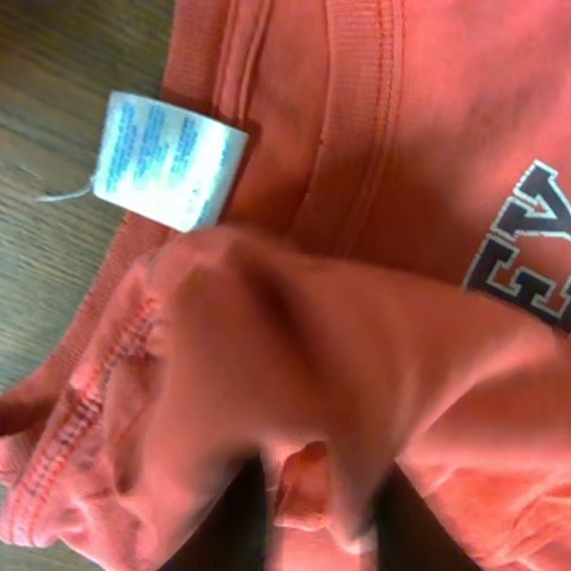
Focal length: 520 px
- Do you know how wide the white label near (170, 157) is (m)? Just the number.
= 0.037
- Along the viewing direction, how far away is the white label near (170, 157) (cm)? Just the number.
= 14.3
